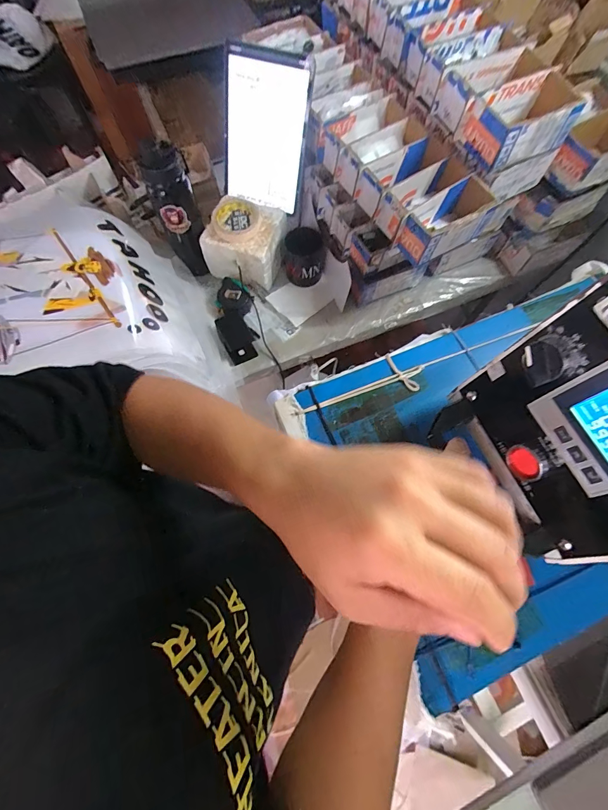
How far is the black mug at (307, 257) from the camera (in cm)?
78.8
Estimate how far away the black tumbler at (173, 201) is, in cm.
70.0
